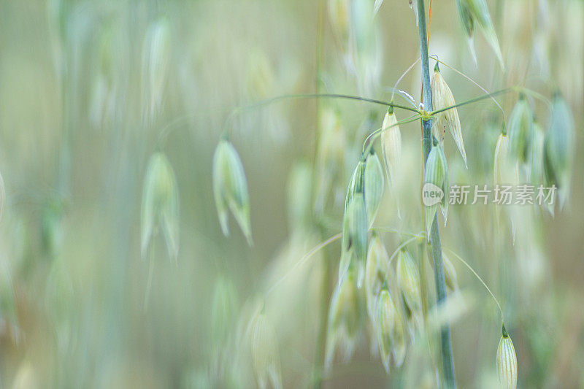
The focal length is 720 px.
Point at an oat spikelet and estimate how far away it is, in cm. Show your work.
Pixel: (160, 205)
Opposite edges: (158, 152), (172, 258)
Span in pixels = √((172 − 158)² + (258 − 152)²) = 107 px
Real span ≈ 2.3 cm
Depth = focal length × real span / span in pixels = 720 × 2.3 / 107 = 15.5 cm
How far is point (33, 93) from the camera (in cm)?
19.2
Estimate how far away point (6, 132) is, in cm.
19.3
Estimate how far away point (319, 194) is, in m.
0.152
